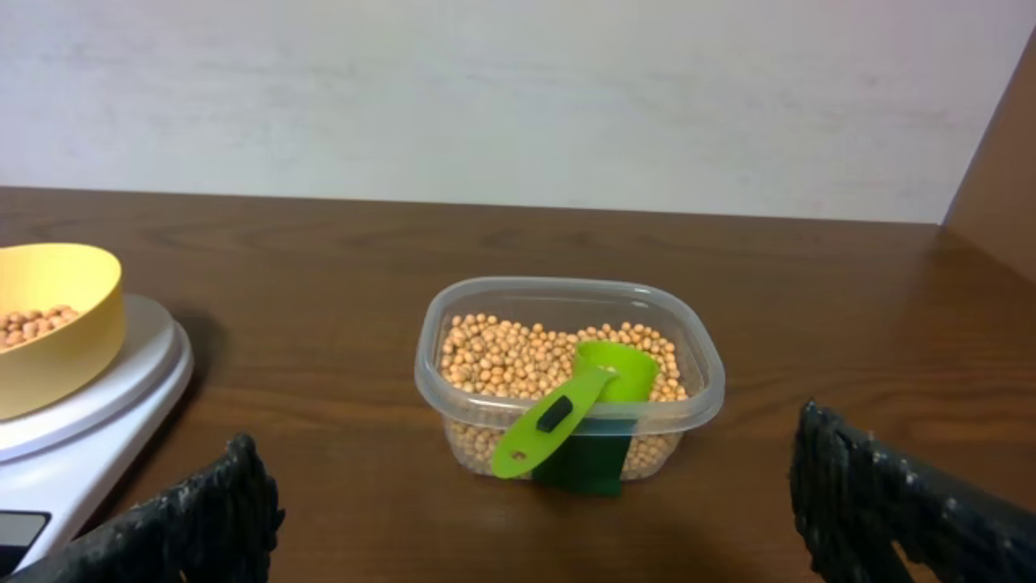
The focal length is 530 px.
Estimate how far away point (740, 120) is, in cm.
56.8
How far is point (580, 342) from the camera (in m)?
0.329
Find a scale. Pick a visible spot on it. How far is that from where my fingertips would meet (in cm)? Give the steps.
Where the fingertips would meet: at (511, 481), depth ≈ 9.5 cm
Scale: at (70, 444), depth ≈ 27.0 cm
Forward = object depth − fingertip depth = 27.0 − 9.5 = 17.5 cm
Right of the fingertips ≈ -22.9 cm
Down from the fingertips ≈ 4.6 cm
Straight-line distance = √(forward² + right² + down²) = √(17.5² + (-22.9)² + 4.6²) = 29.2 cm
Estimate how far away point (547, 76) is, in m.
0.542
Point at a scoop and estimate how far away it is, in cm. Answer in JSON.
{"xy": [617, 371], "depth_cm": 28.3}
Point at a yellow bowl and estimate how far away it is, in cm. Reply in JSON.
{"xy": [55, 274], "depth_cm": 32.1}
